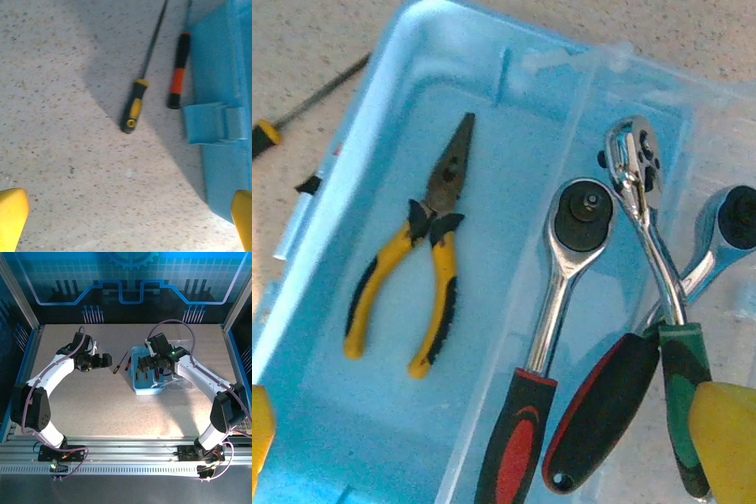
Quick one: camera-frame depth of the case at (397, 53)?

The camera's distance to the case at (397, 53) comes out to 21.1 cm.

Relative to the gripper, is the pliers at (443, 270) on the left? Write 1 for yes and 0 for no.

1

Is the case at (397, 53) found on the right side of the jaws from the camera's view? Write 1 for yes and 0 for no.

0

